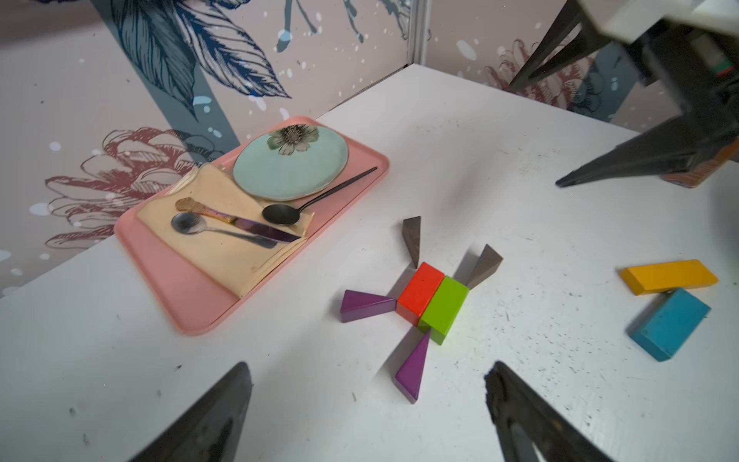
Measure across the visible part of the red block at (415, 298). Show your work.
True size ≈ 6.4 cm
Endpoints: (404, 318), (433, 267)
Size in pixels = √((433 - 404)² + (318 - 267)²) = 59 px
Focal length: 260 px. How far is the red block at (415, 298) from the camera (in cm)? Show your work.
Distance = focal length · true size / size in pixels = 260 · 6.4 / 59 = 28.2 cm
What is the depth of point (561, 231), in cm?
37.0
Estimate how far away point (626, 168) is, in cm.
18.0
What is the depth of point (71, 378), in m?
0.277
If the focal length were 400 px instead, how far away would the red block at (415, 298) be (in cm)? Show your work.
Distance = focal length · true size / size in pixels = 400 · 6.4 / 59 = 43.4 cm
